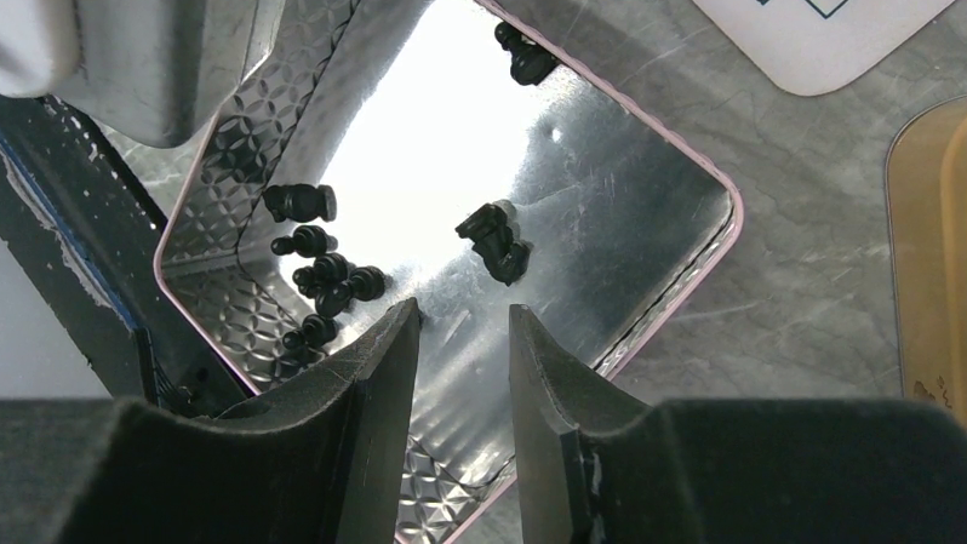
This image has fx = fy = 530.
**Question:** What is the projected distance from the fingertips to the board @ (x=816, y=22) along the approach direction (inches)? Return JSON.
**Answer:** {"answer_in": 3.1}

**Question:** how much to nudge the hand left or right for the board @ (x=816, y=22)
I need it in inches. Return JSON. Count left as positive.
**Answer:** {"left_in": -4.3}

